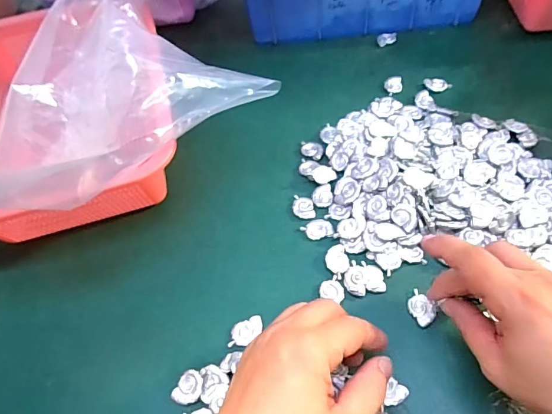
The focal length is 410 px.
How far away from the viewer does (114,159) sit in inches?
12.20

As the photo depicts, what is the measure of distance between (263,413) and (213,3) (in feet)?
1.753

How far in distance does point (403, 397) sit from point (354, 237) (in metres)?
0.122

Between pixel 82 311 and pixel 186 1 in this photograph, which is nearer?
pixel 82 311

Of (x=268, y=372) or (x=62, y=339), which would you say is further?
(x=62, y=339)

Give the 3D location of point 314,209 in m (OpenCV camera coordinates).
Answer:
(0.034, 0.002, 0.360)

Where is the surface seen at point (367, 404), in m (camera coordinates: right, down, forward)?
(0.049, 0.107, 0.218)

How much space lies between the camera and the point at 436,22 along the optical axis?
18.89 inches

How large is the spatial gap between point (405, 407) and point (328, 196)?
17.7 centimetres

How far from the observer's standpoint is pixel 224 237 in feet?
1.178

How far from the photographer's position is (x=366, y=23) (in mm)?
482

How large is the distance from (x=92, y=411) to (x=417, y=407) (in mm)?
222

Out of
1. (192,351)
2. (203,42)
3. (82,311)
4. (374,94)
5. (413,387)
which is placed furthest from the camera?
(203,42)

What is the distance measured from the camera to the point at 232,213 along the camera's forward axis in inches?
14.62

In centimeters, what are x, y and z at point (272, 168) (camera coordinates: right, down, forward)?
(-0.3, -3.7, 39.3)

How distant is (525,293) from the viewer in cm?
20.8

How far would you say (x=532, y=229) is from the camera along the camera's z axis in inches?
12.20

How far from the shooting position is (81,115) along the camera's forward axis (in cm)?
30.7

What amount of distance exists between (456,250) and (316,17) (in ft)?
1.141

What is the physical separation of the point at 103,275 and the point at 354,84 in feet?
1.040

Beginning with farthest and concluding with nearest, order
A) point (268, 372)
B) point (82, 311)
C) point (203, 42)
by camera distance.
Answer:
point (203, 42)
point (82, 311)
point (268, 372)

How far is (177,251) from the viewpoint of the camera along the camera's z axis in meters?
0.359

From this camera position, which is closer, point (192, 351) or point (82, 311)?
point (192, 351)
